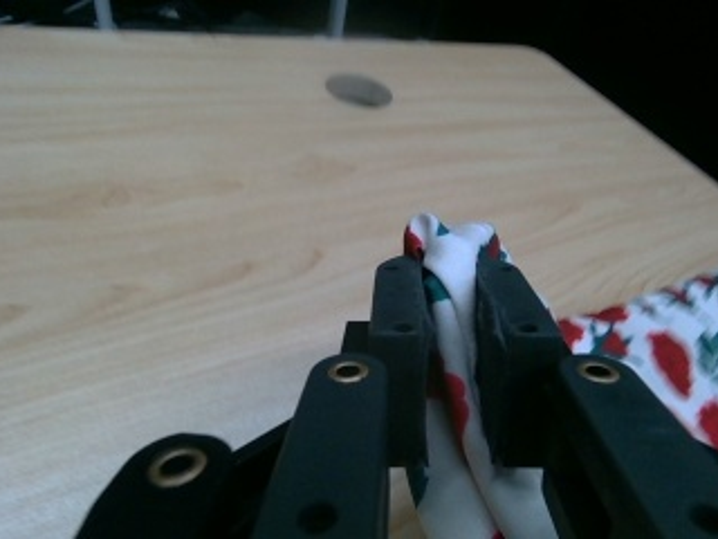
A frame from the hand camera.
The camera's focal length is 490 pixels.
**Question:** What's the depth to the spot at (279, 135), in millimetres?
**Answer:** 293

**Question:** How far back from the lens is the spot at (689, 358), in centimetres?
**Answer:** 21.6

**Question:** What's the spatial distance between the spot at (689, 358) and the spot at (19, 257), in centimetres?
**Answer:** 29.2

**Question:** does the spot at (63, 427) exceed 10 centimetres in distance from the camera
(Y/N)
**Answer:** Y.

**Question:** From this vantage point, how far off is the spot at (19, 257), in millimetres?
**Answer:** 200

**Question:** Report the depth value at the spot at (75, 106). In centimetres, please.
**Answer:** 27.3

